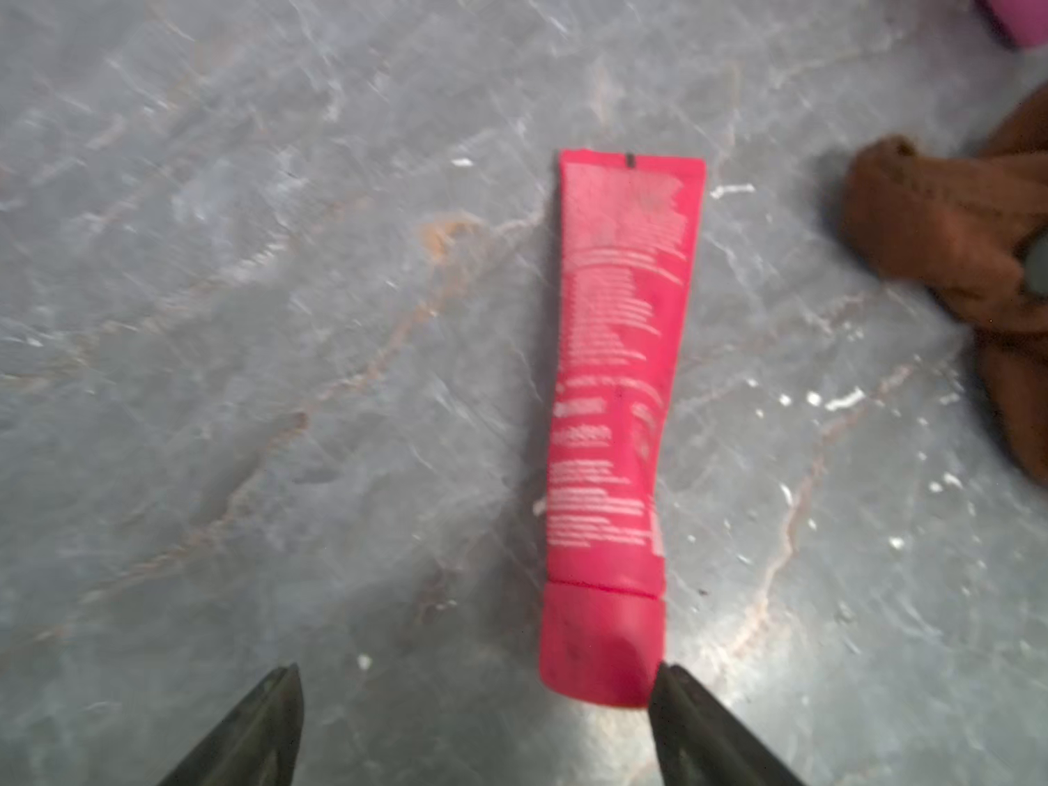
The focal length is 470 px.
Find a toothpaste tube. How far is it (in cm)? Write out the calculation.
Location: (613, 435)
Endpoints: (589, 702), (633, 155)
Apparent span = sqrt((633 - 589)**2 + (702 - 155)**2) = 549 px
True span ~ 14.6 cm
Depth = focal length * true span / apparent span = 470 * 14.6 / 549 = 12.5 cm
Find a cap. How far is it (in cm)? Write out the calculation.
Location: (600, 652)
Endpoints: (540, 637), (663, 657)
Apparent span = sqrt((663 - 540)**2 + (657 - 637)**2) = 125 px
True span ~ 2.7 cm
Depth = focal length * true span / apparent span = 470 * 2.7 / 125 = 10.2 cm
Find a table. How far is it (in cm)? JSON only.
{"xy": [134, 325], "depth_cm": 13.7}
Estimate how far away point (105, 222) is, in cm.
14.2
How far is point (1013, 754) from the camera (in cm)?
12.9
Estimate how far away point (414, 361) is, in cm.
14.0
